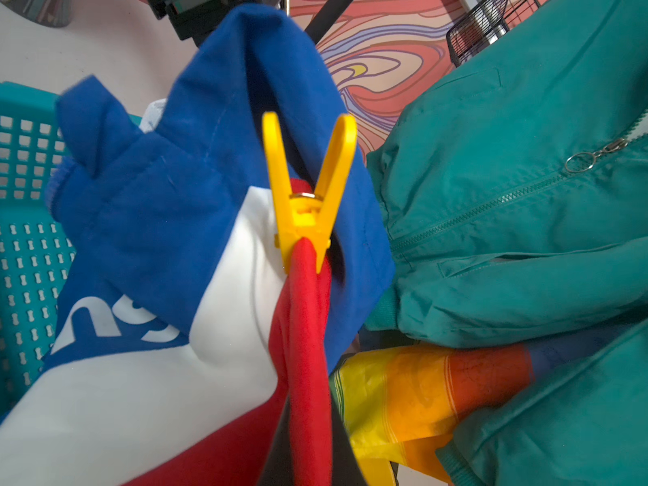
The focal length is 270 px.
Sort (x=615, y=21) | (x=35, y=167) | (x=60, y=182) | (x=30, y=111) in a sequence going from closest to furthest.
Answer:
(x=60, y=182) < (x=30, y=111) < (x=35, y=167) < (x=615, y=21)

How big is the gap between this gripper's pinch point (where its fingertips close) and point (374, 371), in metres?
0.200

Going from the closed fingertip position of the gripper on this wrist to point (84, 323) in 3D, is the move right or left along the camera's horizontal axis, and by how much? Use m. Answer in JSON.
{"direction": "left", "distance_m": 0.115}

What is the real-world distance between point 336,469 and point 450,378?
0.671 feet

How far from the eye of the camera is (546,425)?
16.4cm

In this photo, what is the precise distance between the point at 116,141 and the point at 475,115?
0.340 meters

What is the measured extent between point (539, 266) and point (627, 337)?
5.5 centimetres

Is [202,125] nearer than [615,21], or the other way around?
[202,125]

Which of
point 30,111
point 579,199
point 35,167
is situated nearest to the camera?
point 30,111

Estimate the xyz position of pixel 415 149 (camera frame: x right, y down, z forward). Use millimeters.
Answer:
(110, -107, 340)

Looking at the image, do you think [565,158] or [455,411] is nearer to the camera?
[455,411]

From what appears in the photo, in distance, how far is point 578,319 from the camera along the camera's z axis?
0.193m

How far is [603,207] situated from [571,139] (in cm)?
7.8

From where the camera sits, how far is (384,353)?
0.292 metres

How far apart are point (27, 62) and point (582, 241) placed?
0.594m

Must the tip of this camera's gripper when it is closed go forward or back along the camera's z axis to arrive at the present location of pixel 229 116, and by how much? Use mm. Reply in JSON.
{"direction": "forward", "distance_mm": 19}

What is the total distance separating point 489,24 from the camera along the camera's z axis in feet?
1.637

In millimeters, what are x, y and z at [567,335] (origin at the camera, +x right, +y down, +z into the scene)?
(174, 62, 207)

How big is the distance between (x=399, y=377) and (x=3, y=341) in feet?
1.078

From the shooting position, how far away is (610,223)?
0.238 m

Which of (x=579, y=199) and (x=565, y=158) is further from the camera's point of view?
(x=565, y=158)

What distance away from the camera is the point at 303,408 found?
0.211ft

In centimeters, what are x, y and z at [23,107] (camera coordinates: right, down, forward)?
(-23.2, -9.7, 19.4)

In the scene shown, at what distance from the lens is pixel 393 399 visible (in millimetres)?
250

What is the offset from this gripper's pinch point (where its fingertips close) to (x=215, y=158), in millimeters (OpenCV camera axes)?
(-44, -86, 25)

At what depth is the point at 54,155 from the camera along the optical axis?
22.8cm

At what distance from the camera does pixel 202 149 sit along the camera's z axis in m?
0.116
